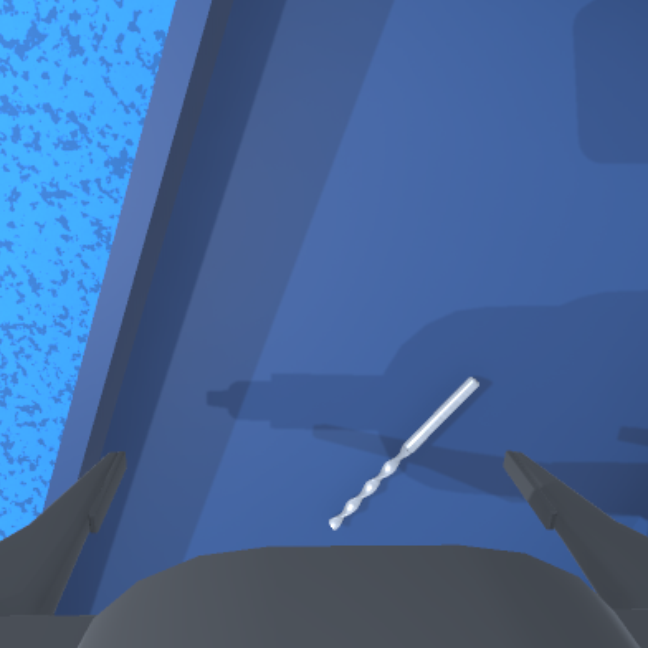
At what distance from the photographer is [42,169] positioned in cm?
11.8

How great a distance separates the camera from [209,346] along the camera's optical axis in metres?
0.13

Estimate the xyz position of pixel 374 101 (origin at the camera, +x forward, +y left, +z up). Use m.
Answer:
(0.115, -0.011, 0.049)

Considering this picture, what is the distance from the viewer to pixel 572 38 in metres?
0.11

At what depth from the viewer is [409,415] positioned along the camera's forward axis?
0.14m

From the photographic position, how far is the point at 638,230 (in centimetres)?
12.9

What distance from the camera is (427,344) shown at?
0.14 m

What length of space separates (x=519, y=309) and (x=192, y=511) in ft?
0.34

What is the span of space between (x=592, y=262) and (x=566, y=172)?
0.02m

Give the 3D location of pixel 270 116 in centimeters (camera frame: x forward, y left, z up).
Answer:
(11.5, 1.2, 4.7)

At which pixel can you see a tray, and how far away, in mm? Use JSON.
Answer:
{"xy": [430, 220], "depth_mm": 125}

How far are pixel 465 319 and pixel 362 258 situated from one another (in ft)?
0.10

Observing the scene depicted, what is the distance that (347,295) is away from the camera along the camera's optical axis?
12.9cm

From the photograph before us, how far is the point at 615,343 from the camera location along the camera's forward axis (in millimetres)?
138
